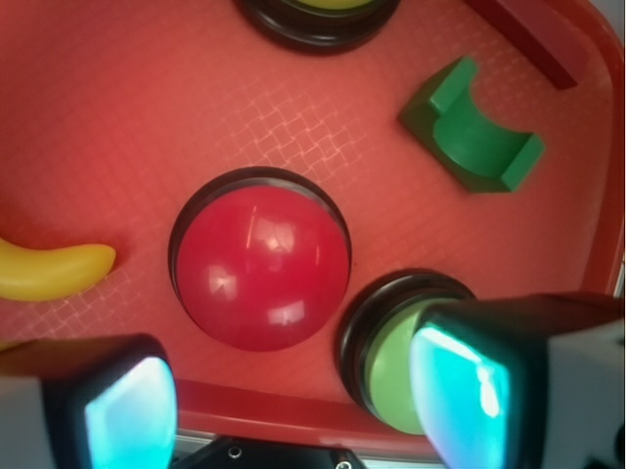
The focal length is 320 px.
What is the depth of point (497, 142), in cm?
15.6
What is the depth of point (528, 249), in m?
0.188
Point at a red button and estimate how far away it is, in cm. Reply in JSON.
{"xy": [261, 269], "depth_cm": 12.6}
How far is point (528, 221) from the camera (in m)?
0.185
